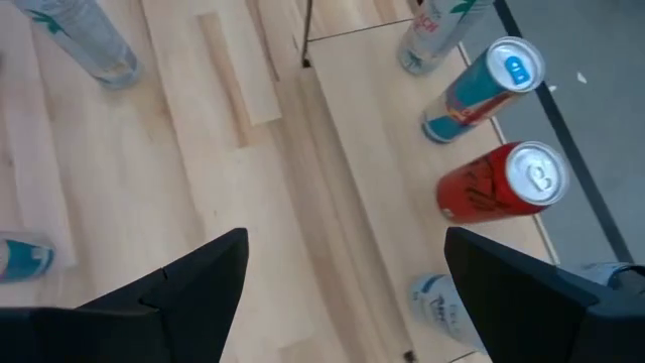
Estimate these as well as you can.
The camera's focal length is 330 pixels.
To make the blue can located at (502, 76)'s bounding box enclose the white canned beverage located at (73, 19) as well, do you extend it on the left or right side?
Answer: left
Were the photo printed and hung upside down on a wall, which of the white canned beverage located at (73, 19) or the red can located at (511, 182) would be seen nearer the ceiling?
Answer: the red can
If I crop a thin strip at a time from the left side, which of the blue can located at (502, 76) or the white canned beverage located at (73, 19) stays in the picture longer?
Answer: the blue can
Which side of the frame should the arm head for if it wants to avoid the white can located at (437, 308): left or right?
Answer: left
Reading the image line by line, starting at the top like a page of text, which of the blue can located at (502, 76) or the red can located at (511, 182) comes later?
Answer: the red can
